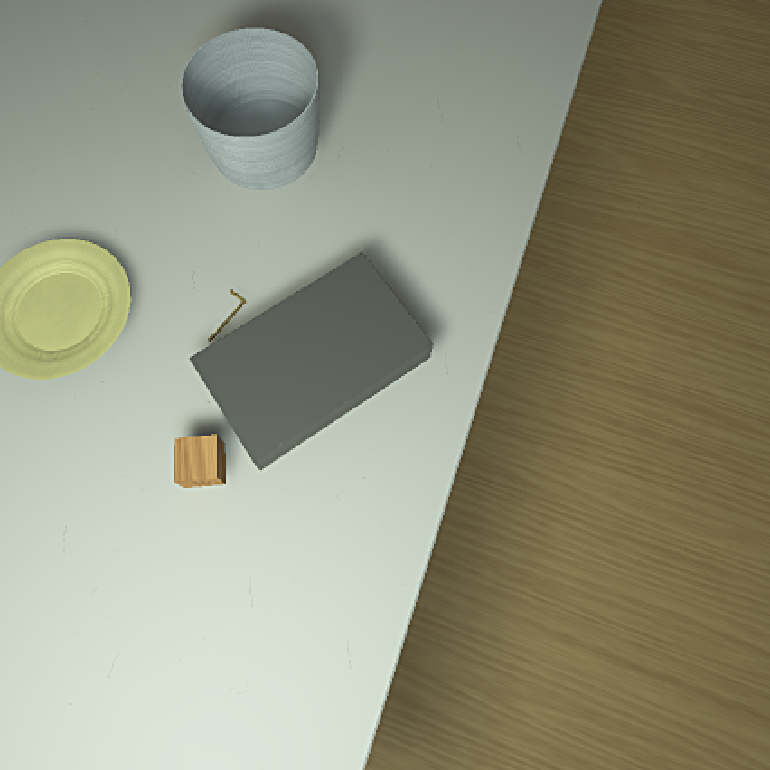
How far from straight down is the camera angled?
approximately 17 deg

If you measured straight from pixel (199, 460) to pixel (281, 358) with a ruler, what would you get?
approximately 4.4 in

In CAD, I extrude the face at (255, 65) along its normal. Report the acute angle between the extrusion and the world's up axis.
approximately 85 deg

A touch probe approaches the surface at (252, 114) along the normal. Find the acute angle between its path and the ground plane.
approximately 90 deg

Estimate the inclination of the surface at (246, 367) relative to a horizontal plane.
approximately 0 deg

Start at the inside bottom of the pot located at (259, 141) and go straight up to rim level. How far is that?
approximately 3.8 in

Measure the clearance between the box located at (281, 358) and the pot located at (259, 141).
approximately 4.9 in

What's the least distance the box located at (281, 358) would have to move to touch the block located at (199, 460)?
approximately 0.5 in

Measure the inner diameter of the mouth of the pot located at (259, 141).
approximately 5.1 in

